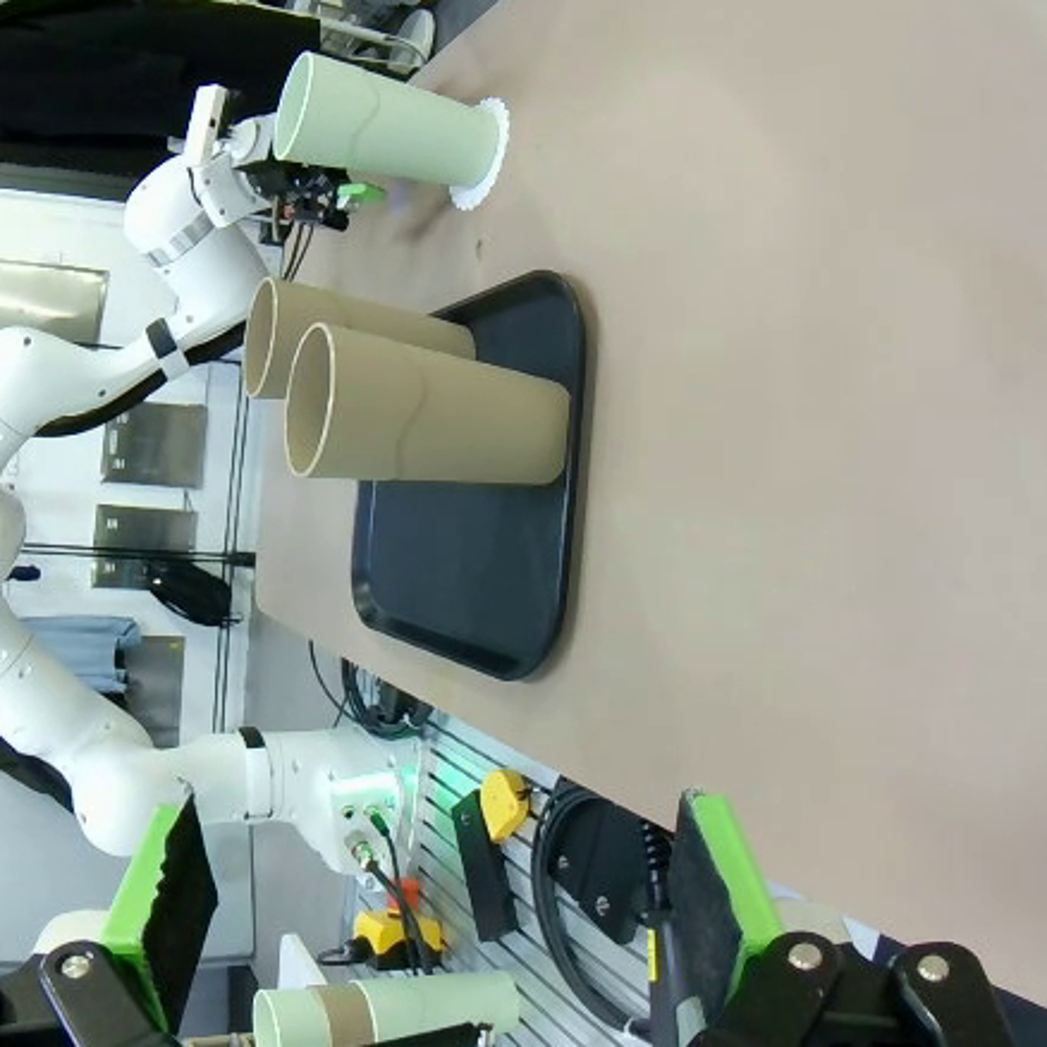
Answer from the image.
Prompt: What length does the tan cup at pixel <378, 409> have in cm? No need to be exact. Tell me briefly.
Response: About 17 cm.

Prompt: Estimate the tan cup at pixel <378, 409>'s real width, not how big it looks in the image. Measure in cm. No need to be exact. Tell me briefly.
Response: 7 cm or so.

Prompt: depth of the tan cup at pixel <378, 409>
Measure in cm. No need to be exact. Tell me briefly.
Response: 44 cm.

